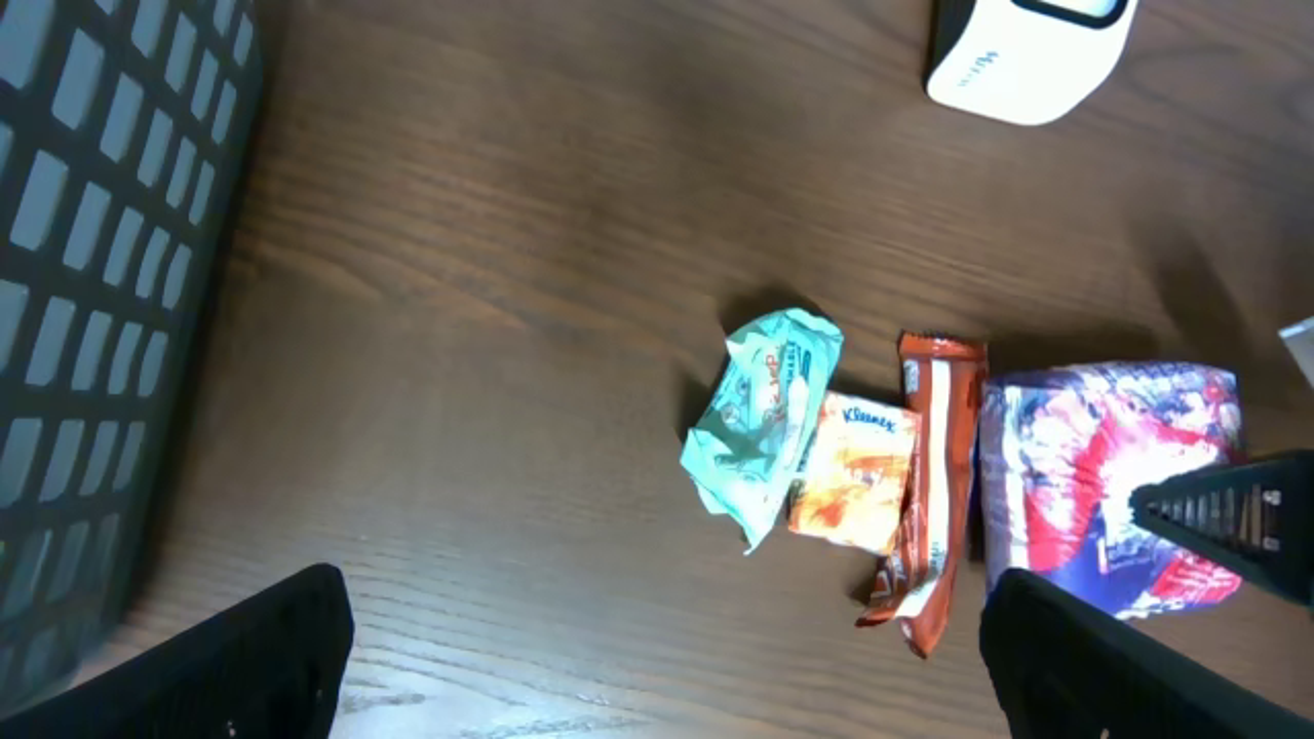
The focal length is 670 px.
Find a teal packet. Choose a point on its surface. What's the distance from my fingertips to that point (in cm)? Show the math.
Where the fingertips would meet: pixel (655, 607), depth: about 9.5 cm
Teal packet: pixel (746, 442), depth: about 31.4 cm
Ahead = object depth - fingertip depth = 31.4 - 9.5 = 21.9 cm
Right of the fingertips: about 4.0 cm
Down from the fingertips: about -0.1 cm
Distance = sqrt(ahead^2 + right^2 + down^2) = sqrt(21.9^2 + 4.0^2 + (-0.1)^2) = 22.3 cm
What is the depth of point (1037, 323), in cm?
39.3
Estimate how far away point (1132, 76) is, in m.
0.427
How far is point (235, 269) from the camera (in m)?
0.319
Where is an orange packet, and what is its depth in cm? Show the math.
Location: (941, 360)
Opposite edges: (904, 636), (947, 339)
Apparent span = sqrt((947 - 904)^2 + (636 - 339)^2) = 300 px
Actual span: about 15.8 cm
Distance = focal length * actual span / apparent span = 670 * 15.8 / 300 = 35.3 cm
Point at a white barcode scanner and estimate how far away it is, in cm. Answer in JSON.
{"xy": [1023, 52], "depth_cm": 34.4}
